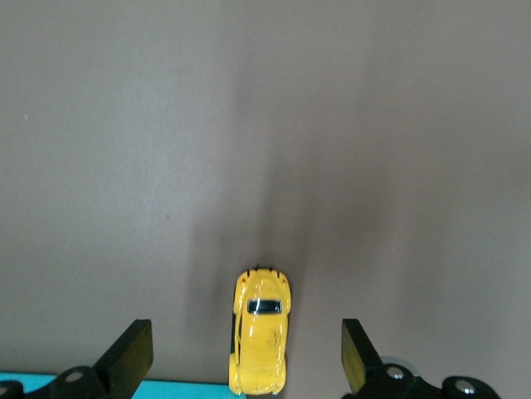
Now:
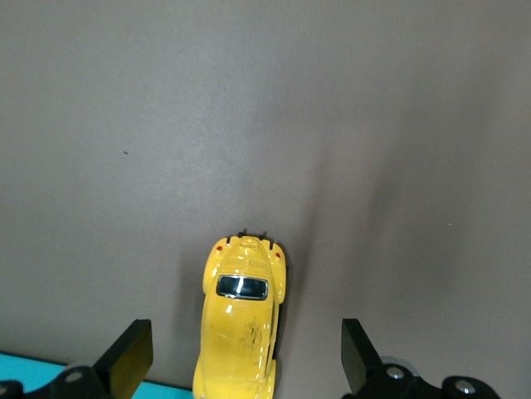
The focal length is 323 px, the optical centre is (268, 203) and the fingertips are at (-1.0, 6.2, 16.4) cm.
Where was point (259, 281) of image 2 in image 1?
[274, 300]
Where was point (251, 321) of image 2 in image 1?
[273, 328]
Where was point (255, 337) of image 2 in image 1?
[276, 339]
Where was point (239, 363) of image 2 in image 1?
[266, 357]
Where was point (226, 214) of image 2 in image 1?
[242, 255]
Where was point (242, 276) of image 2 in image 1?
[263, 298]
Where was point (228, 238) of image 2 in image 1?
[248, 273]
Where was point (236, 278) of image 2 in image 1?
[258, 300]
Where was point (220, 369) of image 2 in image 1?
[252, 364]
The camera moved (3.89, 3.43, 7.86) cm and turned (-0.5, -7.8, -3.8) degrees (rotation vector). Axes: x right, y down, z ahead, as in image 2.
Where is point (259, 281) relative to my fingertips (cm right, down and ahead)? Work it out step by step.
Same point in image 1: (274, 300)
Lens distortion: small
With the camera's turn undone = (274, 300) rotated by (0.5, 7.8, 3.8) degrees = (312, 300)
Disparity in x = 312 − 259 = 53 px
Pixels from centre = 312 − 268 = 44 px
Depth = (focal length × move right − pixels from centre × move ahead) / disparity = (323 × 3.89 − 44 × 7.86) / 53 = (1256.47 − 345.84) / 53 = 910.63 / 53 = 17.2 cm
Right of the camera = (x − centre x) × depth / focal length = (259 − 268) × 17.2 / 323 = -0.5 cm
Down from the camera = (y − centre y) × depth / focal length = (281 − 203) × 17.2 / 323 = 4.2 cm
Offset = (right, down, depth) − fingertips = (-0.5, 4.2, 17.2) − (-1.0, 6.2, 16.4) = (0.5, -2.0, 0.8) cm
Would the fingertips close on that exact spot? no
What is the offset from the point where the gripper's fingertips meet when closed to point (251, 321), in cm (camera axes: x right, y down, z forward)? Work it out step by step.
Same point in image 1: (273, 328)
Lens distortion: small
With the camera's turn undone = (273, 328) rotated by (0.5, 7.8, 3.8) degrees = (309, 327)
Disparity in x = 309 − 251 = 58 px
Pixels from centre = 309 − 268 = 41 px
Depth = (focal length × move right − pixels from centre × move ahead) / disparity = (323 × 3.89 − 41 × 7.86) / 58 = (1256.47 − 322.26) / 58 = 934.21 / 58 = 16.1 cm
Right of the camera = (x − centre x) × depth / focal length = (251 − 268) × 16.1 / 323 = -0.8 cm
Down from the camera = (y − centre y) × depth / focal length = (321 − 203) × 16.1 / 323 = 5.9 cm
Offset = (right, down, depth) − fingertips = (-0.8, 5.9, 16.1) − (-1.0, 6.2, 16.4) = (0.2, -0.3, -0.3) cm
Would the fingertips close on that exact spot? yes
